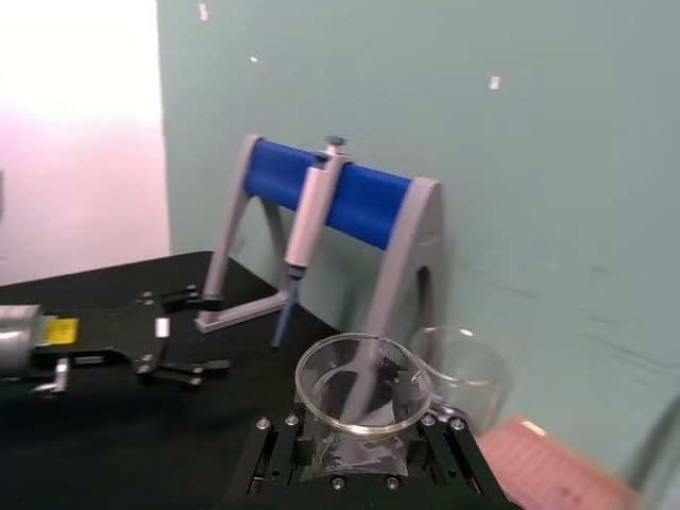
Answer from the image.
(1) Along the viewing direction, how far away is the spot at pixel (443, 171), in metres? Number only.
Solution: 0.45
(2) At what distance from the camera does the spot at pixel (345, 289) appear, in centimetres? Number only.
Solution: 60
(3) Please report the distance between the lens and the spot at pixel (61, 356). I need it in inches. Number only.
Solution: 13
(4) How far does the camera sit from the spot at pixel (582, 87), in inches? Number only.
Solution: 13
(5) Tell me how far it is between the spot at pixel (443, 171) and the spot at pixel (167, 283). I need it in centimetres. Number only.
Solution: 50
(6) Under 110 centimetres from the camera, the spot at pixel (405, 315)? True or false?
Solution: true
